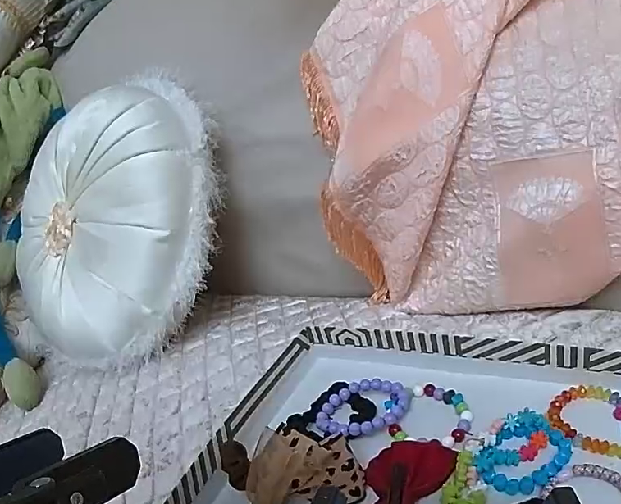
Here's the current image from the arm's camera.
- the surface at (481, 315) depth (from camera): 463 mm
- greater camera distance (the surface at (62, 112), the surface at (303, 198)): the surface at (62, 112)
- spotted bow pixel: (301, 471)
